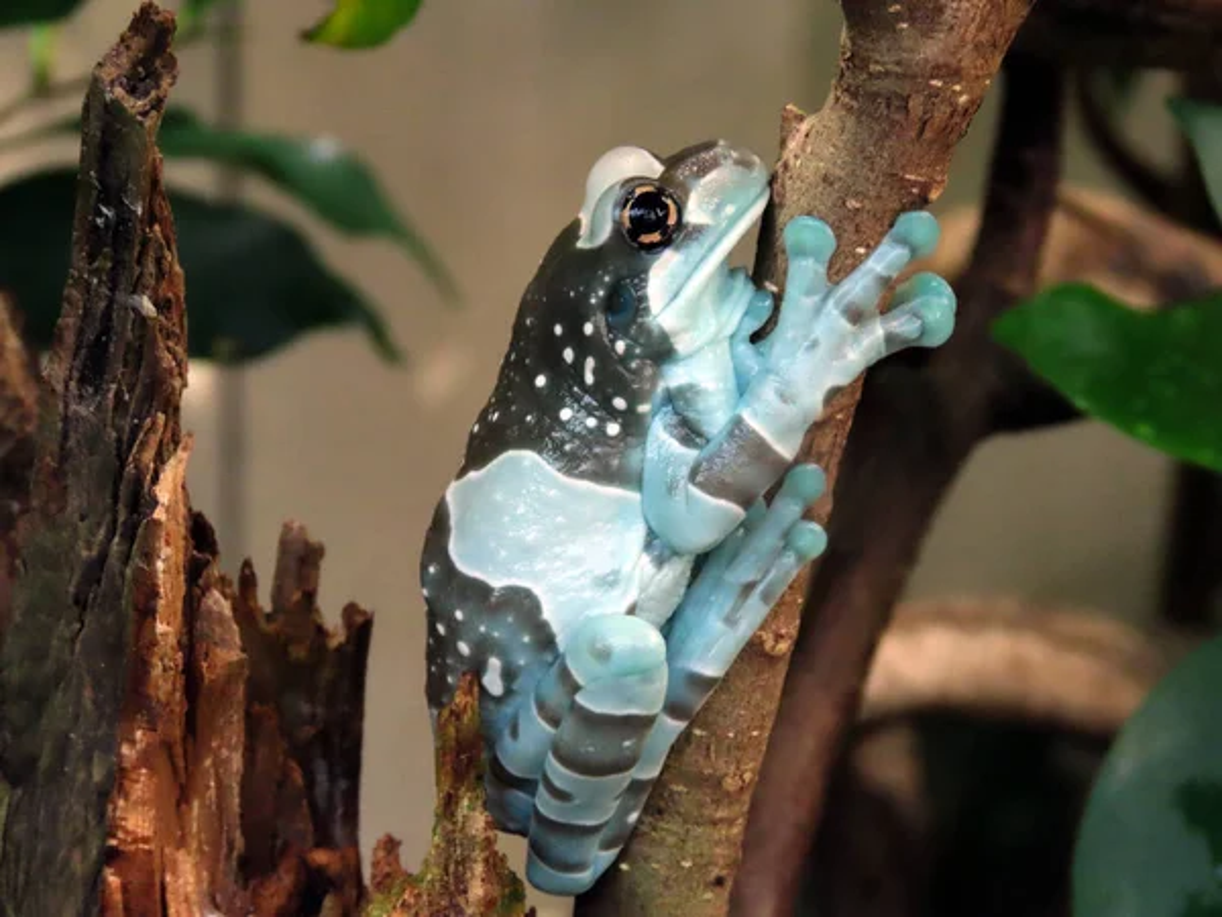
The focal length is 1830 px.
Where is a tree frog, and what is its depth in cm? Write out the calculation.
Position in the image: (642, 483)
Edge pixels: (532, 881), (764, 172)
Size in pixels = √((764 - 532)² + (881 - 172)²) = 746 px
Physical size ≈ 6.5 cm
Distance = focal length × physical size / size in pixels = 1830 × 6.5 / 746 = 15.9 cm
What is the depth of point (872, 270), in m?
0.149
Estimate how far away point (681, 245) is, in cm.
15.7
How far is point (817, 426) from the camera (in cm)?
15.5
